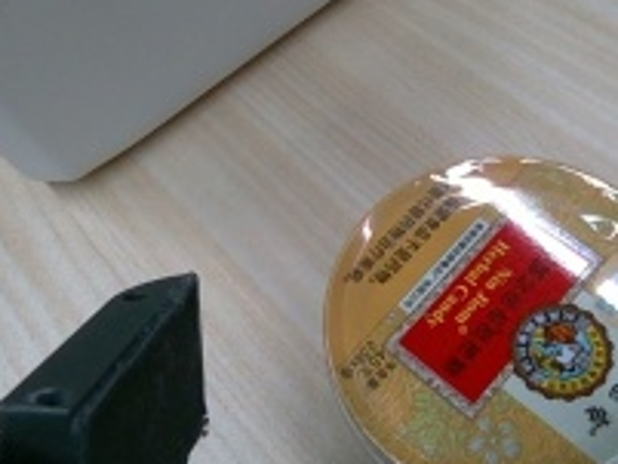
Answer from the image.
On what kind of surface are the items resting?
The items are resting on a light-coloured surface with a wood-grain pattern.
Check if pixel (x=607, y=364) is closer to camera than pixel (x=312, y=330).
Yes
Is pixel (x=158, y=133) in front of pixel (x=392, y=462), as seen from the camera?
No
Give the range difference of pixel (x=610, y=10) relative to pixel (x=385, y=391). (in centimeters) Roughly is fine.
The gap is 6 centimeters.
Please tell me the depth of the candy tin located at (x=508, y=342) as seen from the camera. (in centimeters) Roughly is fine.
Approximately 12 centimeters.
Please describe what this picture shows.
The picture shows a round gold tin with a red label reading "Nin Jiom Herbal Candy" on a pale wood-grain surface, with part of a smooth grey object at the upper left and a dark gripper finger at the lower left.
